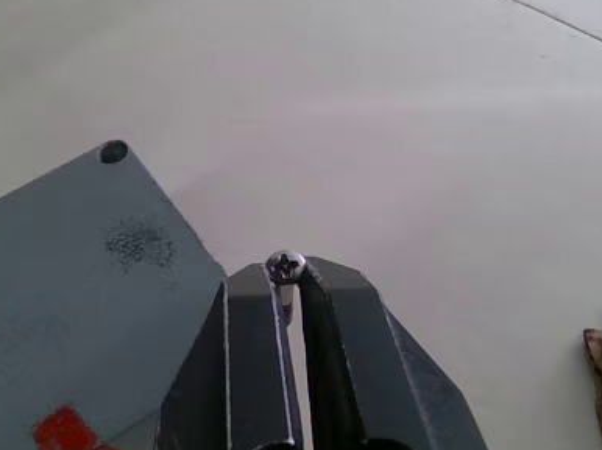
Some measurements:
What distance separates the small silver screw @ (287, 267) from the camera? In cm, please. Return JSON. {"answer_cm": 11.0}
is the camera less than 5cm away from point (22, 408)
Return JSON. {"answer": false}
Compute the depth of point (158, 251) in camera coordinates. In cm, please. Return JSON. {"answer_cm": 12.4}
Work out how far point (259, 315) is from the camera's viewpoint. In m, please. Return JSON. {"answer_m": 0.080}
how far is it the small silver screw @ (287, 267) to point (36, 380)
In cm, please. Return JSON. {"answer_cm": 5.1}
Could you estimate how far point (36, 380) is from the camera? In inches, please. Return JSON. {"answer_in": 4.2}
